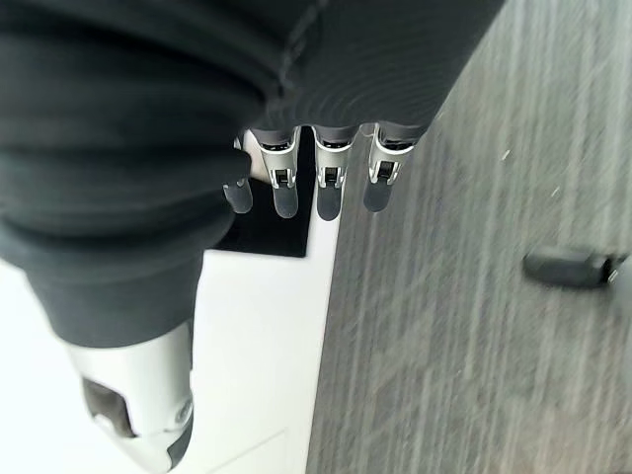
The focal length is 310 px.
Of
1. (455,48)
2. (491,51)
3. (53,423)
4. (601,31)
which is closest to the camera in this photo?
(455,48)

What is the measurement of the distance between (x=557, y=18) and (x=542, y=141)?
0.205 meters

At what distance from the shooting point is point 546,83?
510mm

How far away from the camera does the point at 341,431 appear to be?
734 mm

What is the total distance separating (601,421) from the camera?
0.469m

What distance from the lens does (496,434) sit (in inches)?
21.68

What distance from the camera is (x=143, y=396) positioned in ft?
0.253

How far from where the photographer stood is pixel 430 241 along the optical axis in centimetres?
61.9

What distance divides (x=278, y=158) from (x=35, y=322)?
1.092 feet

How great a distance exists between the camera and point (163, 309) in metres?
0.070

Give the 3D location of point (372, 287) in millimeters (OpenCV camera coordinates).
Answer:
(161, 75, 690)

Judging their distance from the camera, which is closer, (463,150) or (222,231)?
(222,231)

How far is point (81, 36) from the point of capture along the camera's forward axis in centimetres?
3.9

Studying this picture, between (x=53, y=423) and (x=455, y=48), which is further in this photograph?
(x=53, y=423)

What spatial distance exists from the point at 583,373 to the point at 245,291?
1.825ft

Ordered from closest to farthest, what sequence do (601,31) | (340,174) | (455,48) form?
(455,48) → (340,174) → (601,31)

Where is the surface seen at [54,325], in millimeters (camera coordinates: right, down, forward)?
(-52, 15, 65)

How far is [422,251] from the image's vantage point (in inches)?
24.69

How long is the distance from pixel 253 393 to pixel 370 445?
12.12 inches

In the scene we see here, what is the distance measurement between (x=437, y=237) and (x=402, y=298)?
5.67 inches

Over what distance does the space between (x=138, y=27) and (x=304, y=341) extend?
707 millimetres

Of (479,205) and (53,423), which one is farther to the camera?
(479,205)

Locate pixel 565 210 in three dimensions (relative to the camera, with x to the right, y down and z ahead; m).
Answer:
(0.424, -0.070, 0.497)
